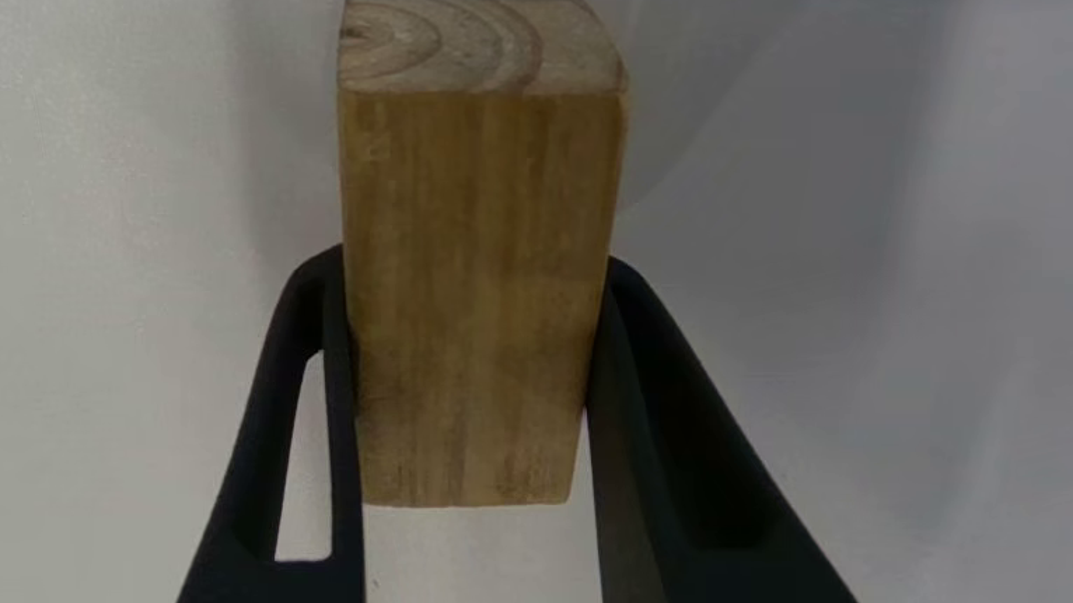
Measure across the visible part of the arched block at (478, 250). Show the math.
True size ≈ 2.8 cm
Edges: (343, 250), (608, 250)
Size in pixels = 608 - 343 = 265 px
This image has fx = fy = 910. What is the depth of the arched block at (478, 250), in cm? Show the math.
Depth = focal length * true size / size in pixels = 910 * 2.8 / 265 = 9.6 cm
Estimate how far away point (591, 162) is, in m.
0.090
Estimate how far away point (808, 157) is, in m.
0.117
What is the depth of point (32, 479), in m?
0.169
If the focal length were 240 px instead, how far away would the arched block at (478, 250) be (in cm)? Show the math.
Depth = focal length * true size / size in pixels = 240 * 2.8 / 265 = 2.5 cm
